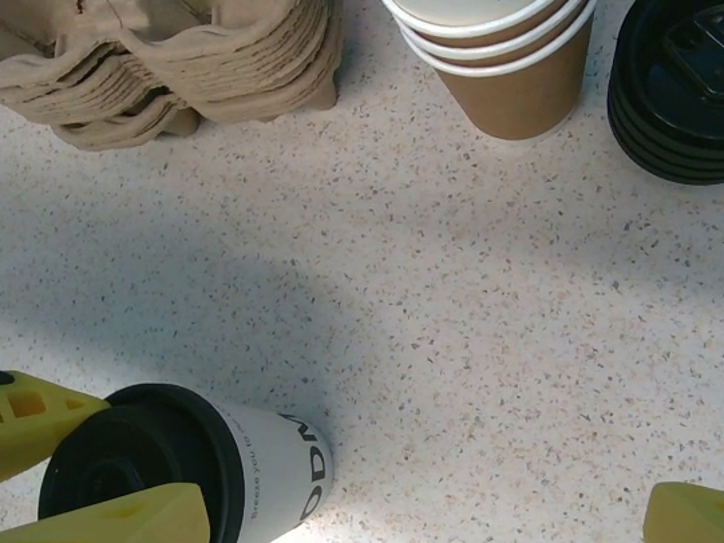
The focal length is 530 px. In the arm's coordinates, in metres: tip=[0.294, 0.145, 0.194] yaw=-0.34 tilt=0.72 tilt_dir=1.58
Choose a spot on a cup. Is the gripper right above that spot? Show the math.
Cup: at (258, 463)
Spot straight below the gripper: (530, 455)
Offset right in the image ≈ -0.101 m
Offset up in the image ≈ 0.000 m
Image right, in the arm's axes = (cos(yaw), sin(yaw)) = (cos(-0.34), sin(-0.34)) = (0.943, -0.333)
Image up, in the arm's axes = (-sin(yaw), cos(yaw)) = (0.333, 0.943)
Move = offset right × image right + offset up × image up = -0.101 × (0.943, -0.333) + 0.000 × (0.333, 0.943) = (-0.095, 0.034) m
Goal = tip + move = (0.294, 0.145) + (-0.095, 0.034) = (0.199, 0.179) m
Length of the move = √((-0.095)² + 0.034²) = 0.101 m
Lined up (within 0.02 m)? 0.101 ≥ 0.02, so no
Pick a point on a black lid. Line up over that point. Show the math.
Black lid: at (161, 435)
Spot straight below the gripper: (530, 455)
Offset right in the image ≈ -0.119 m
Offset up in the image ≈ 0.012 m
Image right, in the arm's axes = (cos(yaw), sin(yaw)) = (cos(-0.34), sin(-0.34)) = (0.943, -0.333)
Image up, in the arm's axes = (-sin(yaw), cos(yaw)) = (0.333, 0.943)
Move = offset right × image right + offset up × image up = -0.119 × (0.943, -0.333) + 0.012 × (0.333, 0.943) = (-0.108, 0.051) m
Goal = tip + move = (0.294, 0.145) + (-0.108, 0.051) = (0.186, 0.196) m
Length of the move = √((-0.108)² + 0.051²) = 0.119 m
Lined up already (within 0.02 m)? 0.119 ≥ 0.02, so no
